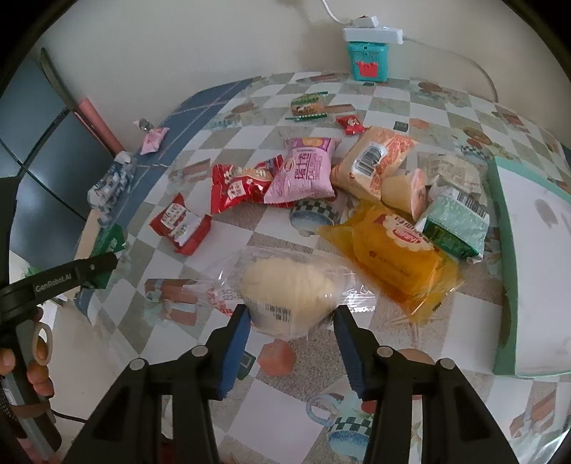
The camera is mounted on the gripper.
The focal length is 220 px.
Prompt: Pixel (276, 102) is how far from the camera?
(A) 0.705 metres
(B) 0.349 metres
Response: B

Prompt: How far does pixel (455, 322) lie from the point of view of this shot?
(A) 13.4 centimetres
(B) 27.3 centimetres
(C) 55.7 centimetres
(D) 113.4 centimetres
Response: A

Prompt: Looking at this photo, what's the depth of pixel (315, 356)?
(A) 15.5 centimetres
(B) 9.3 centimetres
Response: A

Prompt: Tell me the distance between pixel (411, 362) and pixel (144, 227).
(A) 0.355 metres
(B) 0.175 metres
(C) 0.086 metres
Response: A

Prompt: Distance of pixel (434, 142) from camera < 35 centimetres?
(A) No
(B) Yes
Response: B

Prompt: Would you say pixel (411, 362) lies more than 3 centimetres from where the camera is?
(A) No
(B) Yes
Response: B

